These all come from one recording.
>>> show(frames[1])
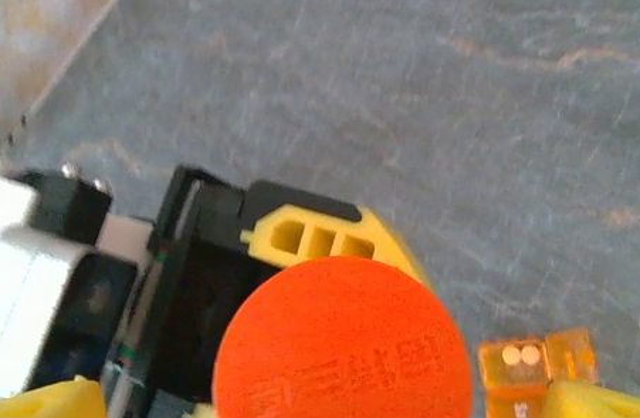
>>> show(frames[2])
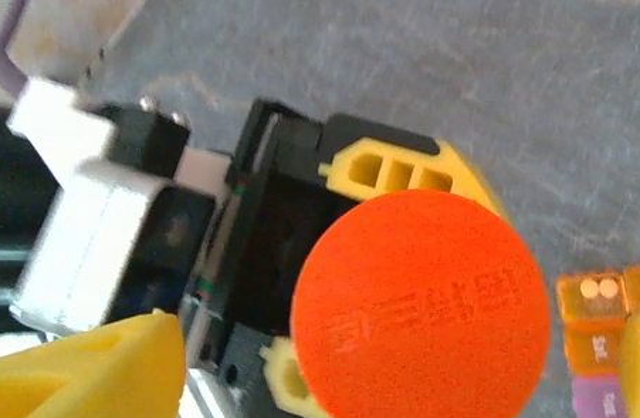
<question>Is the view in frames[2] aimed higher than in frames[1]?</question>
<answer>No.</answer>
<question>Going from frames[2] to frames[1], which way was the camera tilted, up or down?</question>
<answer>Up.</answer>
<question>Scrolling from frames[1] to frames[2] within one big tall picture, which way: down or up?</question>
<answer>Down.</answer>
